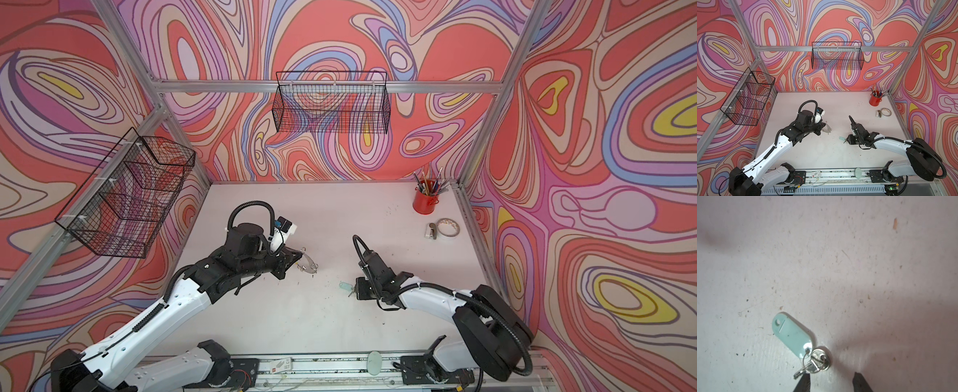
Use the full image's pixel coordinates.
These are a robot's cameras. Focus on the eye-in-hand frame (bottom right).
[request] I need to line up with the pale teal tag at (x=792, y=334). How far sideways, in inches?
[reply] Left by 1.3 in
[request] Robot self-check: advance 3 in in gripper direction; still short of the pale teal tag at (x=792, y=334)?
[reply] No
